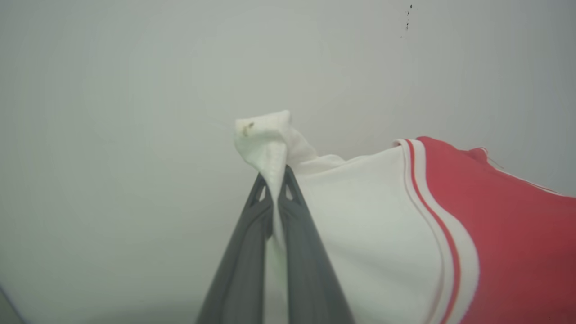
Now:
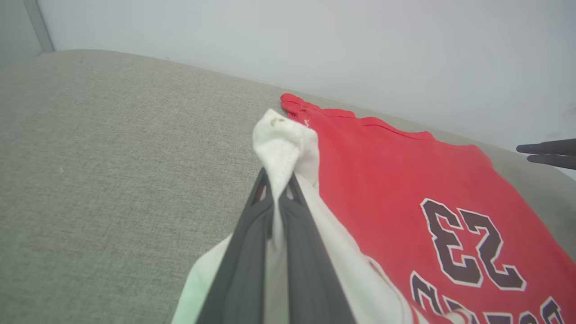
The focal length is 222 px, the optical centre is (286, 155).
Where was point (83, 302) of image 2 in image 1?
out of view
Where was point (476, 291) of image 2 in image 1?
out of view
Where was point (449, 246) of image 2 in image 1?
out of view
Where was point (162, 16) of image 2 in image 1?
[143, 263]
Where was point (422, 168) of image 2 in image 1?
out of view
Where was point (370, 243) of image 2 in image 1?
out of view
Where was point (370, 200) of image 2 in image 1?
out of view
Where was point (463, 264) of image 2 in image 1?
out of view
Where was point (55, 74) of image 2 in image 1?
out of view
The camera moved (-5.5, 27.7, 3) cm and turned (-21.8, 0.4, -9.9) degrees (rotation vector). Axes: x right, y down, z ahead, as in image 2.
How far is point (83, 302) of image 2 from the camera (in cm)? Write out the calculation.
Match in image 1: out of view, so can't triangulate
Estimated depth ≈ 11.3 cm
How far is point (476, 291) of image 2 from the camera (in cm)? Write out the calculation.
Match in image 1: out of view, so can't triangulate
Estimated depth ≈ 17.3 cm
